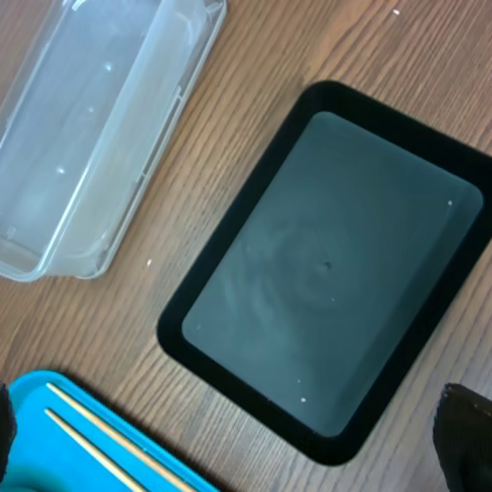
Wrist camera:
> How far in the gripper's pointing direction does the black tray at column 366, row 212 lie beyond the fingertips (inches)? Format: JSON
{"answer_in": 11.5}
> Would the gripper have to move left or right to meet the chopstick at column 145, row 457? Format: JSON
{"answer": "left"}
> How far forward until the jaws are level with the chopstick at column 145, row 457 (inches)? Format: JSON
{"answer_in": 8.1}
